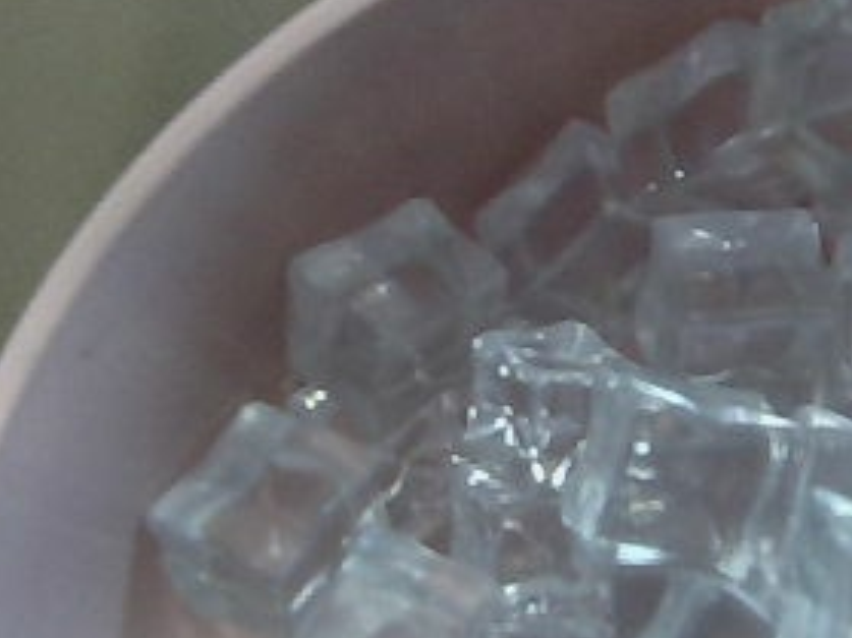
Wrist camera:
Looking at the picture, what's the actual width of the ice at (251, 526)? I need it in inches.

1.1

